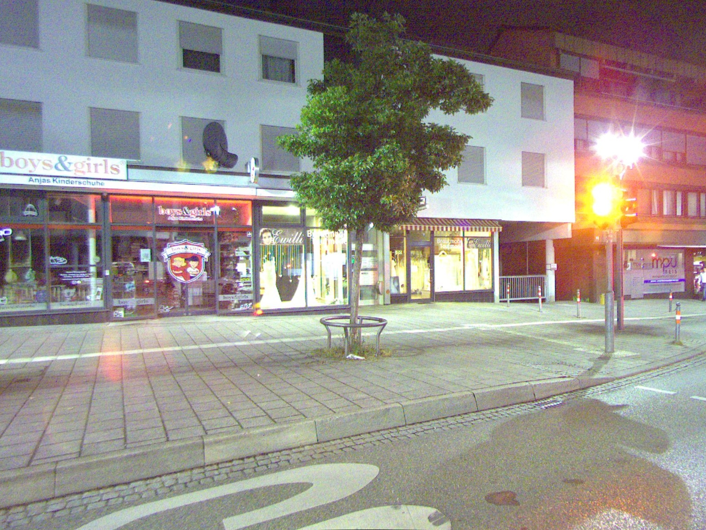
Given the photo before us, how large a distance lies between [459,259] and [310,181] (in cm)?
1280

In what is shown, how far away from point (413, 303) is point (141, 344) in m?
10.2

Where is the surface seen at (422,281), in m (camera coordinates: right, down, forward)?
(3.11, 0.68, 19.14)

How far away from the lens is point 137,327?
31.4 feet

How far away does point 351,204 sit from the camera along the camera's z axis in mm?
6619

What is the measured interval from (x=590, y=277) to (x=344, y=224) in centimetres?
1803

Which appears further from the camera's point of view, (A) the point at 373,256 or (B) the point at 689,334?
(A) the point at 373,256

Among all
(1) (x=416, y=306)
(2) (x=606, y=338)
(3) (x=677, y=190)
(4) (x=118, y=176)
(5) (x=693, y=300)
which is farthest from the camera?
(3) (x=677, y=190)

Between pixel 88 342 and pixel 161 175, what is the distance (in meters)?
4.18

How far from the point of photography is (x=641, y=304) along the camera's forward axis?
1882cm

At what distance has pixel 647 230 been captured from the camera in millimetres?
19839

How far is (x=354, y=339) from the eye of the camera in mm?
7581

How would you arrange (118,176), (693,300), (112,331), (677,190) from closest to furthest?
1. (112,331)
2. (118,176)
3. (693,300)
4. (677,190)

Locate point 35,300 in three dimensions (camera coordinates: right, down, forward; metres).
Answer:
(-7.14, 0.77, 10.17)

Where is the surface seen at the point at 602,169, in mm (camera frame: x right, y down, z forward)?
(4903, -1806, 8306)

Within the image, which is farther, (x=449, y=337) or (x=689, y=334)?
(x=689, y=334)

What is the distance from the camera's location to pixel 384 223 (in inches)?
299

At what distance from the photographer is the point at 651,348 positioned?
330 inches

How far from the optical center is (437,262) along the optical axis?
18.8 metres

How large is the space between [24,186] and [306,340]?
285 inches

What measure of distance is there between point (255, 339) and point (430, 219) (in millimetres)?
10500

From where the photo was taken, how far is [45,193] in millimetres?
10839

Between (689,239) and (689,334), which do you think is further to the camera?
(689,239)
